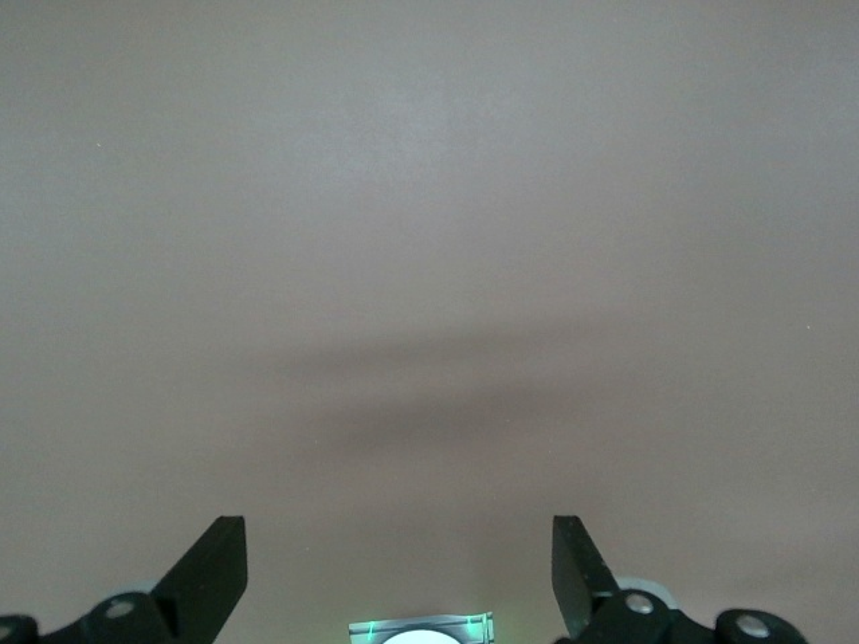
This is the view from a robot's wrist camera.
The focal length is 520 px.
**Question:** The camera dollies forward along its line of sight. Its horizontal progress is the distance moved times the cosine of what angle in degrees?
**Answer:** Approx. 78°.

